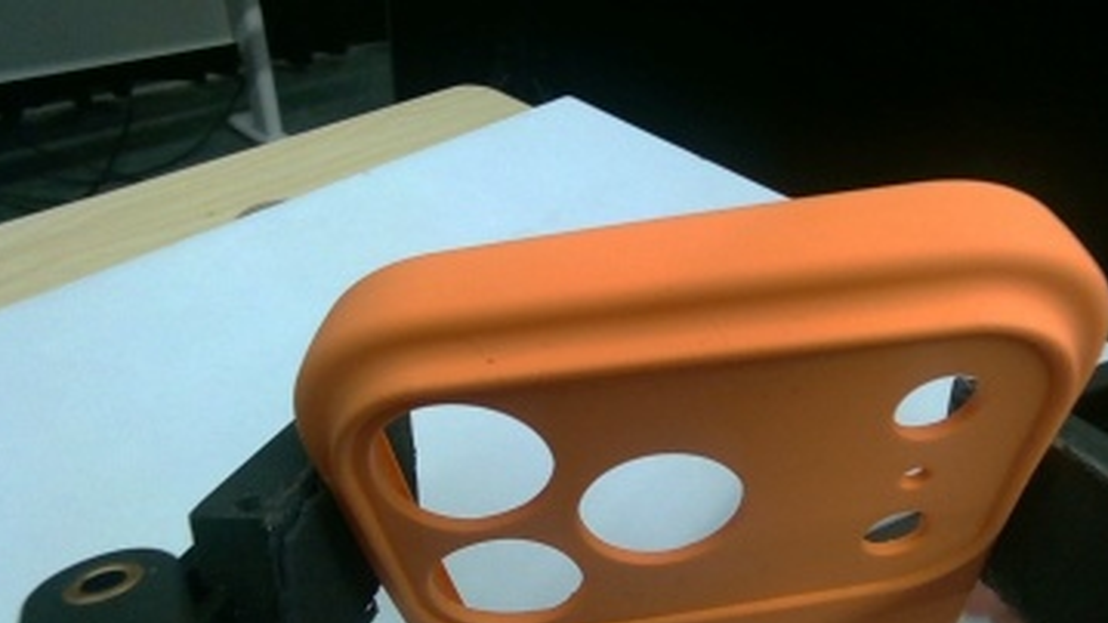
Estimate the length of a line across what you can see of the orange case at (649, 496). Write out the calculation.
Physical size ~ 7.2 cm
Endpoints: (360, 535), (1051, 442)
Size in pixels = sqrt((1051 - 360)**2 + (535 - 442)**2) = 697 px
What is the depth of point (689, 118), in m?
1.083
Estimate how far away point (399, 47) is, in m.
1.366
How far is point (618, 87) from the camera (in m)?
1.191
